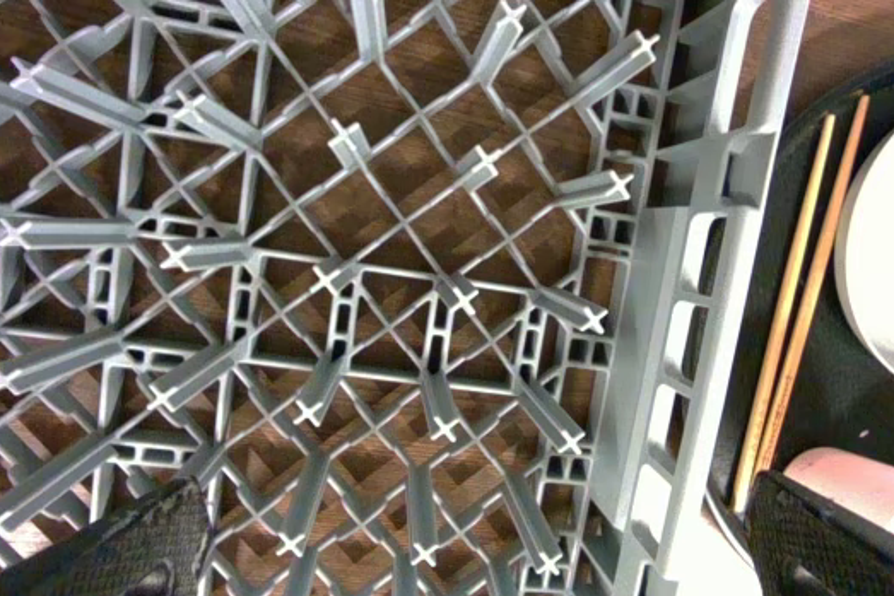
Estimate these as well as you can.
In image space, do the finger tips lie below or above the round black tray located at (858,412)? In the shot, the finger tips are below the round black tray located at (858,412).
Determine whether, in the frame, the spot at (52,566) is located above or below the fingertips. The spot at (52,566) appears below the fingertips in the frame.
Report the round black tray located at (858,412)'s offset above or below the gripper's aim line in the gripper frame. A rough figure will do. You'd move 6 in down.
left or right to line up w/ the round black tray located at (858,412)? Right.
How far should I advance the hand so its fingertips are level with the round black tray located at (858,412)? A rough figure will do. 8 in from the fingertips.
